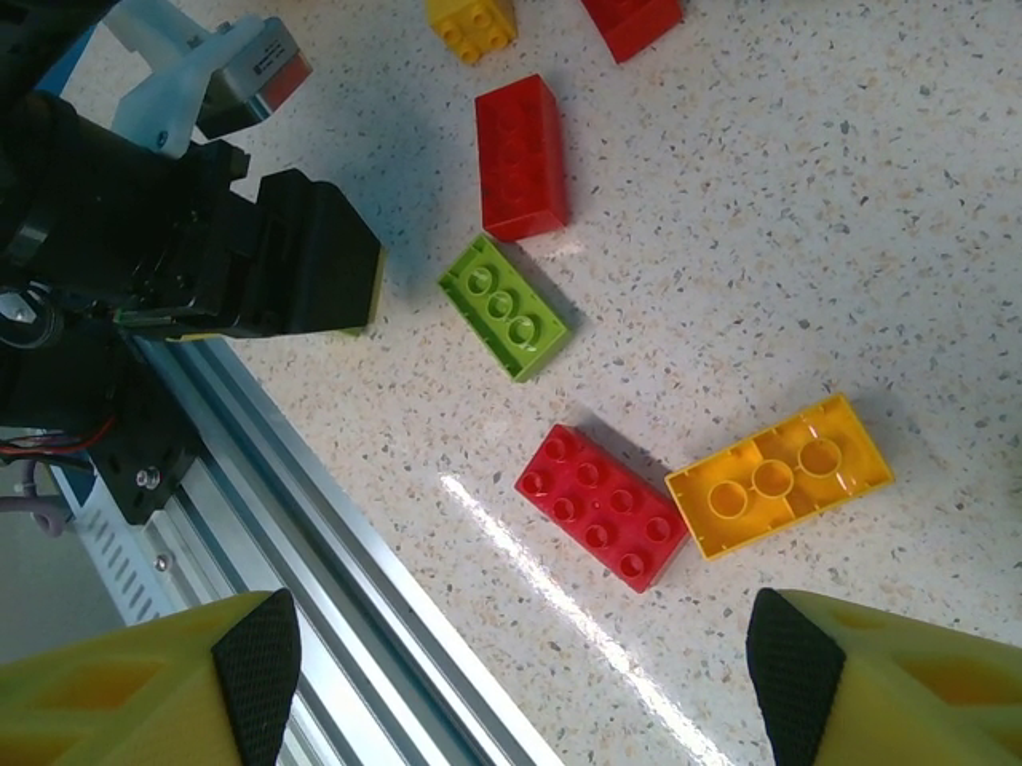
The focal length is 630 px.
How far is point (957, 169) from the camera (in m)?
0.21
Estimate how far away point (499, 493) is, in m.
0.27
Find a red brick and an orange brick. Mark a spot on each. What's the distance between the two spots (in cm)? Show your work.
Red brick: pixel (604, 506), depth: about 23.1 cm
Orange brick: pixel (778, 474), depth: about 20.5 cm
Difference in the image plane: about 5.6 cm
Depth difference = 23.1 - 20.5 = 2.6 cm
Total distance = sqrt(difference in the image plane^2 + depth difference^2) = sqrt(5.6^2 + 2.6^2) = 6.2 cm
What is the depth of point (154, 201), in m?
0.21
